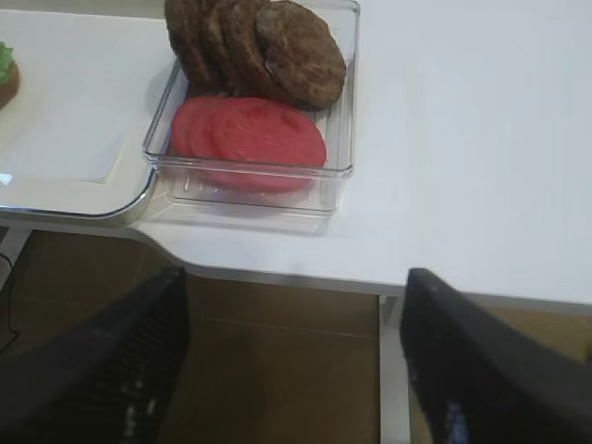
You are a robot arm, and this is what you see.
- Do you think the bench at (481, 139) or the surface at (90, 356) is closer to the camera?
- The surface at (90, 356) is closer.
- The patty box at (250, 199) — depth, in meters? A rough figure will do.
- Approximately 0.32 m.
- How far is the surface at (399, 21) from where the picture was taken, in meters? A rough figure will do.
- About 0.45 m from the camera.
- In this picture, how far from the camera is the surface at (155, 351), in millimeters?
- Looks like 97 mm.
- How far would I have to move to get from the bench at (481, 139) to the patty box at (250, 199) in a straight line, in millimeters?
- Just about 192 mm.
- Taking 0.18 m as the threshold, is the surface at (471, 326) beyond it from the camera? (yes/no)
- no
